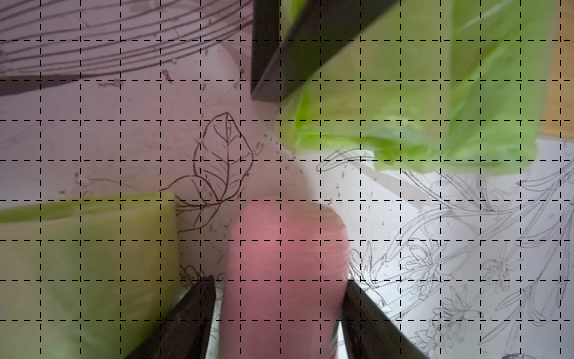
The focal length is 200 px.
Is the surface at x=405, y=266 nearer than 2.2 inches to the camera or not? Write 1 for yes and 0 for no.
0

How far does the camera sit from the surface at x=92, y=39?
Roughly 3.3 inches

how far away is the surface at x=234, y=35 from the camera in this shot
Roughly 3.8 inches

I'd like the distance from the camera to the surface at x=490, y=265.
Roughly 6.2 inches

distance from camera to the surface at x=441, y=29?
Roughly 2.0 inches

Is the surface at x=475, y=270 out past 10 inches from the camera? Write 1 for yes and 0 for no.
0

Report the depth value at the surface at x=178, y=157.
Roughly 3.8 inches

